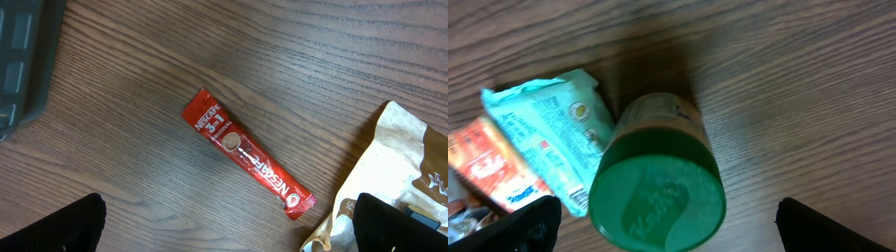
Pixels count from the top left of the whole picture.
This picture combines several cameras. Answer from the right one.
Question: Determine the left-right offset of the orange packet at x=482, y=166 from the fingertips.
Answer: 13.7 centimetres to the left

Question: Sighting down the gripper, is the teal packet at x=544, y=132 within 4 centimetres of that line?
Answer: No

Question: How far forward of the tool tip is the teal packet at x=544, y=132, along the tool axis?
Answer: 6.3 centimetres

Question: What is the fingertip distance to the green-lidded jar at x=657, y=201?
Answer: 1.2 centimetres

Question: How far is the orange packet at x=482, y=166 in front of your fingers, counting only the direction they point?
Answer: 6.3 centimetres

